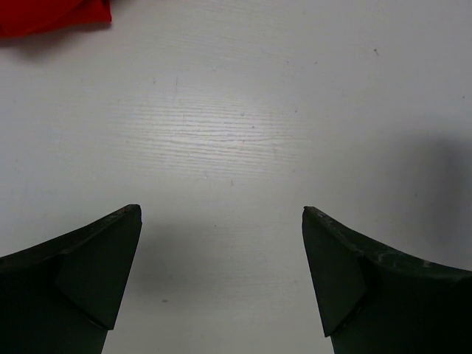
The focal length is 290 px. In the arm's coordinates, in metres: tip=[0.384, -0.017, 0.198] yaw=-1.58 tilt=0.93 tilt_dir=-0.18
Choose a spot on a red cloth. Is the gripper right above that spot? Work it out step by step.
Red cloth: at (23, 18)
Spot straight below the gripper: (189, 199)
Error right in the image: about -0.143 m
Error up in the image: about 0.153 m
Image right, in the arm's axes = (cos(yaw), sin(yaw)) = (cos(-1.58), sin(-1.58)) = (-0.009, -1.000)
Image up, in the arm's axes = (-sin(yaw), cos(yaw)) = (1.000, -0.009)
Move = error right * image right + error up * image up = -0.143 * (-0.009, -1.000) + 0.153 * (1.000, -0.009) = (0.154, 0.142) m
Goal = tip + move = (0.384, -0.017) + (0.154, 0.142) = (0.538, 0.125) m
Distance to move = sqrt(0.154^2 + 0.142^2) = 0.209 m
Lined up (within 0.02 m)? 0.209 >= 0.02, so no
